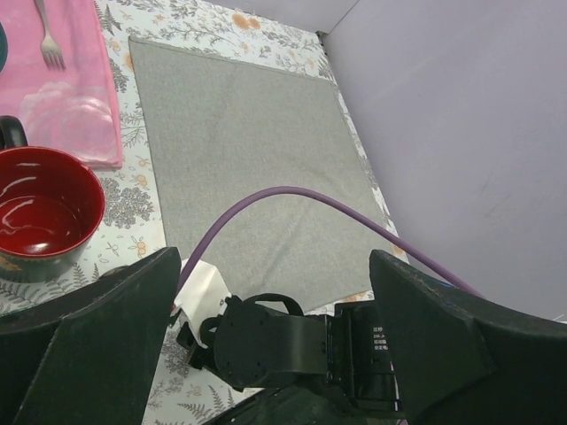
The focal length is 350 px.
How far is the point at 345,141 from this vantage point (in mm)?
799

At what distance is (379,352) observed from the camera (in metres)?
0.251

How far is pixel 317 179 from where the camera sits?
2.279 ft

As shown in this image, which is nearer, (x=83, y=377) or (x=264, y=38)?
(x=83, y=377)

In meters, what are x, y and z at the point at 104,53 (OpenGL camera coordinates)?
(-0.251, 0.237, -0.503)

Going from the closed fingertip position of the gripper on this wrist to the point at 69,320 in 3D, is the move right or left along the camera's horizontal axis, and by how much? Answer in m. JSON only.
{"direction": "left", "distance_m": 0.043}

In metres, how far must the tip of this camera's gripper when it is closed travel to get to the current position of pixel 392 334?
0.056

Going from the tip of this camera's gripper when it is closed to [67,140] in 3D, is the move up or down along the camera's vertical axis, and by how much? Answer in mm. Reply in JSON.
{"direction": "up", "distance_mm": 111}

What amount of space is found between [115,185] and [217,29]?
1.337ft

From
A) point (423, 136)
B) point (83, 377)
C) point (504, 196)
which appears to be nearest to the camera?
point (83, 377)

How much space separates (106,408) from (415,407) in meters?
0.086

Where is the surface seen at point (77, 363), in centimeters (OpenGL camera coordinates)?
(-4.4, -3.2, -7.5)

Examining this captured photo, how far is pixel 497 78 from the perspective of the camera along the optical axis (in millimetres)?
649

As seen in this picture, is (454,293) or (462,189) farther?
(462,189)

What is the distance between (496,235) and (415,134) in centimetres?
27.3

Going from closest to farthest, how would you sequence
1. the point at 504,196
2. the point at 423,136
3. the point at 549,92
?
the point at 549,92 < the point at 504,196 < the point at 423,136

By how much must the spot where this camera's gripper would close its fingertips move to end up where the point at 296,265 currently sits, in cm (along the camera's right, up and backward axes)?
(3.5, -6.5, -43.8)

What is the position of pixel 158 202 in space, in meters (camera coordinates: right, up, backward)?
(-0.164, 0.019, -0.480)

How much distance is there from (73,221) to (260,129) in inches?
14.46

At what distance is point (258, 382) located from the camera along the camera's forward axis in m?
0.225

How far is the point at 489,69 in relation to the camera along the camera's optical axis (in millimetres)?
657

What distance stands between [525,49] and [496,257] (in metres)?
0.387

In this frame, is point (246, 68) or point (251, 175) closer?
point (251, 175)

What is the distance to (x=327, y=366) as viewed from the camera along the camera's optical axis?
24.9cm

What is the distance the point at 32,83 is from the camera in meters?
0.429

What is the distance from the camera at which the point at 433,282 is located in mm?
103

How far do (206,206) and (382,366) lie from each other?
353 millimetres
